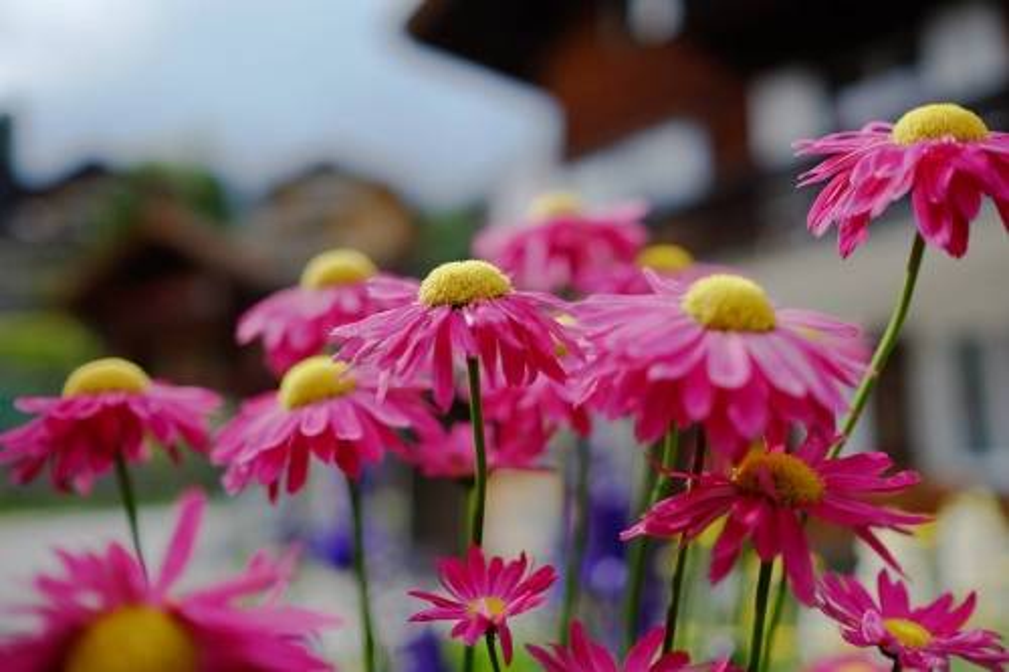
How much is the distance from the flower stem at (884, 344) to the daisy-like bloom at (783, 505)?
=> ~48 mm
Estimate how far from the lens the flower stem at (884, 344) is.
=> Maybe 370 mm.
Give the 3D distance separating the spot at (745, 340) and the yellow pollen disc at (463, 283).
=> Roughly 73 mm.
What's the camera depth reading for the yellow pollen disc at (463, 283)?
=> The depth is 380 mm.
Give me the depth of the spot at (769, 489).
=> I'd estimate 345 mm.
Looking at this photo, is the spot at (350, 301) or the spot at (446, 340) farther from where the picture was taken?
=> the spot at (350, 301)
